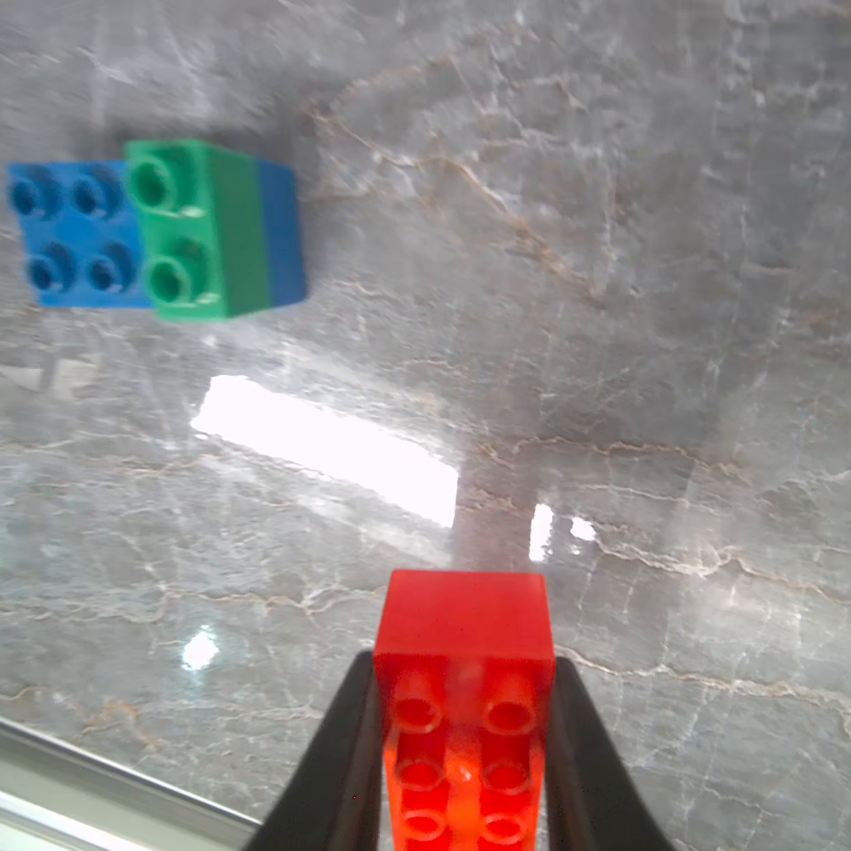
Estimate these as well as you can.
<question>Give the horizontal offset in the image from the fingertips to the dark-green brick seen at (196, 228). Use m.</question>
<answer>0.052 meters left.</answer>
<question>would 0.024 meters of forward travel leave the gripper short of the blue brick seen at (76, 235)
Answer yes or no.</question>
<answer>Yes.</answer>
<question>Sideways and up-down adjustment to point the claw at the red brick seen at (463, 625)? Use m.</question>
<answer>0.000 meters left; 0.016 meters up.</answer>
